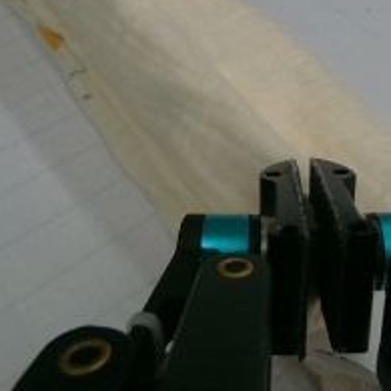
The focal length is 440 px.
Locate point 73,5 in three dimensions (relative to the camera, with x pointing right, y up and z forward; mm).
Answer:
(-48, 76, 179)

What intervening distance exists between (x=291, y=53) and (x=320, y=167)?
0.232ft

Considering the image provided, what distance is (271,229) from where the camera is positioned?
0.08m

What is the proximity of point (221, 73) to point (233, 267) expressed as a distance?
0.08 meters

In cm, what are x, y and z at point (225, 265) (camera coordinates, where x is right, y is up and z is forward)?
(0.5, -1.1, 7.1)

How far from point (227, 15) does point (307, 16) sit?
59mm

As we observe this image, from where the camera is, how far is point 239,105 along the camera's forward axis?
11.7 cm

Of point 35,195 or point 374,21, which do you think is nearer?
point 35,195

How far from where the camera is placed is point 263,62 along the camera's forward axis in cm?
14.1

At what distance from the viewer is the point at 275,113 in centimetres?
12.1

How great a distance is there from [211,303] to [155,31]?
111 mm

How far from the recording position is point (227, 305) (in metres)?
0.06

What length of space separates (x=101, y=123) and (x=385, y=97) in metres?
0.11

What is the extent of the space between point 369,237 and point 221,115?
0.188 ft

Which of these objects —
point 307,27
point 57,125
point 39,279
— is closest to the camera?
point 39,279

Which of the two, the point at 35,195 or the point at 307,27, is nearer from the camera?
the point at 35,195

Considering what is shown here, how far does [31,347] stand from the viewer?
128mm

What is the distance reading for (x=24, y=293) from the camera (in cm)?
13.8

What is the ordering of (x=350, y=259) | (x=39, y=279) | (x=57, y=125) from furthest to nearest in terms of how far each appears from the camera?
(x=57, y=125)
(x=39, y=279)
(x=350, y=259)

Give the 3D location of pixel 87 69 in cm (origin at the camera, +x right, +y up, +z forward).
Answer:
(-4.3, 5.2, 18.5)

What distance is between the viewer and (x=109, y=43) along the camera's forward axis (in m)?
0.16

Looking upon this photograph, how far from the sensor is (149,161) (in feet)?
0.52

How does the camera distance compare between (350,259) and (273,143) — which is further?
(273,143)
